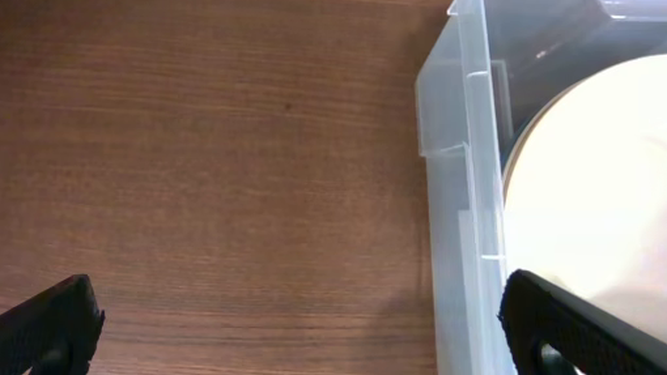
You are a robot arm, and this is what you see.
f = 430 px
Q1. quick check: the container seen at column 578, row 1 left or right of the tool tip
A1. right

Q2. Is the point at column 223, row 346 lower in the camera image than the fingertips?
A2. yes

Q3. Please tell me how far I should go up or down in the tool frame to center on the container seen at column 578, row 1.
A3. up by 3.9 centimetres

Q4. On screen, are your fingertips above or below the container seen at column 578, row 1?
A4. below

